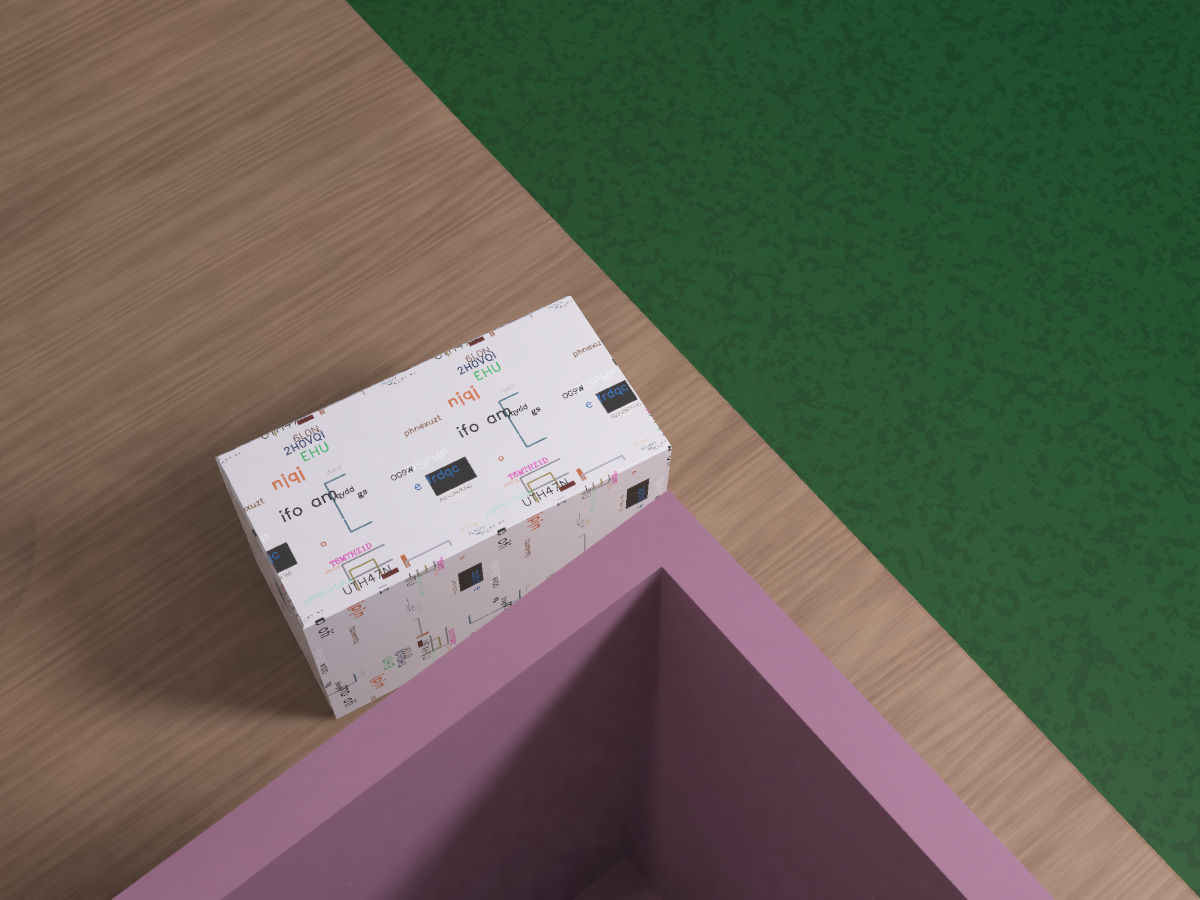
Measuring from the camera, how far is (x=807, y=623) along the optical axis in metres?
0.543

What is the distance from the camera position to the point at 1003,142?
1.520 metres

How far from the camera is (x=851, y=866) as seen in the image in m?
0.323

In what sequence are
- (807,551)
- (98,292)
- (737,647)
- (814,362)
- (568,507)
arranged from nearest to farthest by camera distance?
(737,647) → (568,507) → (807,551) → (98,292) → (814,362)

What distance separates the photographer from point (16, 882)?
496 mm

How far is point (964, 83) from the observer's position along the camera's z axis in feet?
5.100

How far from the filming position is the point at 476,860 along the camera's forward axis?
379 millimetres

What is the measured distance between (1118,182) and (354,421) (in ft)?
3.877

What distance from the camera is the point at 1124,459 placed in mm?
1355

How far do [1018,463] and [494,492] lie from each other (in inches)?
37.62

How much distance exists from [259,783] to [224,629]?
56mm

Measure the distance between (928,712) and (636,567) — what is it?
249mm

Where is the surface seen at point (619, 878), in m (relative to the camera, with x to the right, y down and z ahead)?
(0.006, 0.133, 0.497)

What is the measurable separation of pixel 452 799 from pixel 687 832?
0.107m

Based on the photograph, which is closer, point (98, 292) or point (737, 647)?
point (737, 647)

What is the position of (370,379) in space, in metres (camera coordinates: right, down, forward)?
(-0.084, -0.026, 0.587)

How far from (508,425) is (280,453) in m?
0.069

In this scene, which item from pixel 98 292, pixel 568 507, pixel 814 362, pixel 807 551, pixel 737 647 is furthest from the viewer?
pixel 814 362

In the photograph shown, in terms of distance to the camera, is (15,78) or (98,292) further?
(15,78)

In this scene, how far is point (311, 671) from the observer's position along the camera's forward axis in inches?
20.93

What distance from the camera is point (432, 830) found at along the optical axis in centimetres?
33.6

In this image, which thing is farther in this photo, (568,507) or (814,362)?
(814,362)

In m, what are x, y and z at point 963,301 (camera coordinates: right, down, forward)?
(0.326, -0.133, 1.431)
